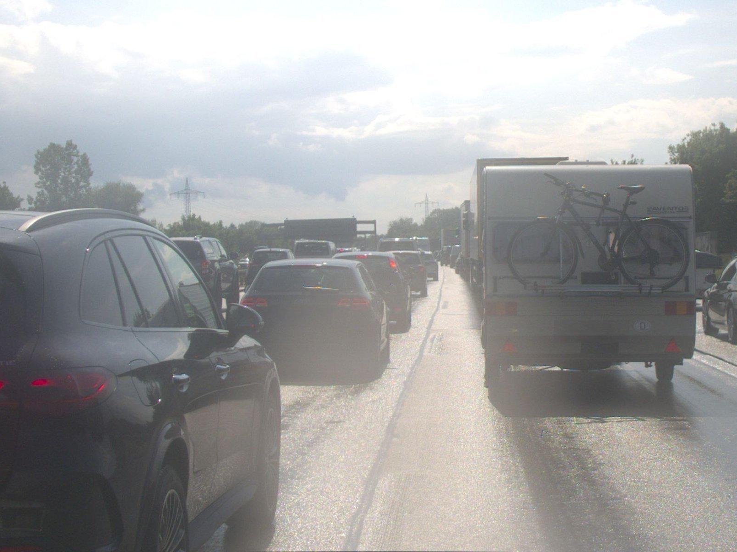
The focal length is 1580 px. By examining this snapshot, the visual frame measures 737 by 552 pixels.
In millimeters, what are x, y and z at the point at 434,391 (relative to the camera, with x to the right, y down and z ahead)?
(706, 1219, 16815)

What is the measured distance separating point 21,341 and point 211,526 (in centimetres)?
215

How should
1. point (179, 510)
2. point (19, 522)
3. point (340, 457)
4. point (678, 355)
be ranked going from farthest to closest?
point (678, 355) → point (340, 457) → point (179, 510) → point (19, 522)

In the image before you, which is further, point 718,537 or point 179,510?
point 718,537

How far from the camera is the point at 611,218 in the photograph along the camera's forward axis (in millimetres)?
15917

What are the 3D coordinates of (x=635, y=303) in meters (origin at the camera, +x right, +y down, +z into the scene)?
(2.66, 0.28, 15.77)

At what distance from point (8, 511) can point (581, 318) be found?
1168 cm

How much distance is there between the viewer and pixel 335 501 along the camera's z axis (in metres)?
9.38

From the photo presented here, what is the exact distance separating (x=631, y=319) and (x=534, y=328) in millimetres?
971

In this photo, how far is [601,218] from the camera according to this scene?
627 inches

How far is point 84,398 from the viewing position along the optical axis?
4.91 metres

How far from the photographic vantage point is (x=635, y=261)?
610 inches

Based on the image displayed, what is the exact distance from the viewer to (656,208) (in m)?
15.9

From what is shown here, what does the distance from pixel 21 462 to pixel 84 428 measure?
9.2 inches

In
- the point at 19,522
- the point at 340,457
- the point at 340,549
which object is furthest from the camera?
the point at 340,457

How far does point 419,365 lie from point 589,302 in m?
4.68

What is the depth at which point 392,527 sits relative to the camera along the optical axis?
865cm

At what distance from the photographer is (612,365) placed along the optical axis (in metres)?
16.2

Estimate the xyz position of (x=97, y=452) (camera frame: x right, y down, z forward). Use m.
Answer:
(-0.83, 0.53, 4.81)

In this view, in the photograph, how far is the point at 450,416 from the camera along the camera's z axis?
14.3 m

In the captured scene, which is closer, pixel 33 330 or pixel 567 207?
pixel 33 330

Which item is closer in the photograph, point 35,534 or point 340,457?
point 35,534

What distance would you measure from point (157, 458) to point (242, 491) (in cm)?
223
